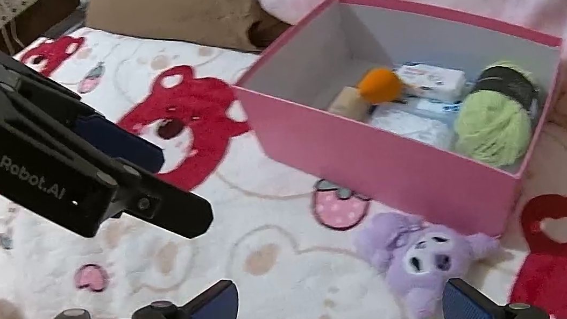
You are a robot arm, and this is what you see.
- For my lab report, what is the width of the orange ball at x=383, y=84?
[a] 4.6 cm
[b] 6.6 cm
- a
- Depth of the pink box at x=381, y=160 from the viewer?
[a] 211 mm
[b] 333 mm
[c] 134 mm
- b
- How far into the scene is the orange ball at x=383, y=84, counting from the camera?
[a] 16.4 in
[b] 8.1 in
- a
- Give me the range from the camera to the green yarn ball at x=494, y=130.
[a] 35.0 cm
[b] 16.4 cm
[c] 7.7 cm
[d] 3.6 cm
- a
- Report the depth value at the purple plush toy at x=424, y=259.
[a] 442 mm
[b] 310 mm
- b
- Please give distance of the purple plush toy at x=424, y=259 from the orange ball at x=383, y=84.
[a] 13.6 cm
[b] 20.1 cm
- b
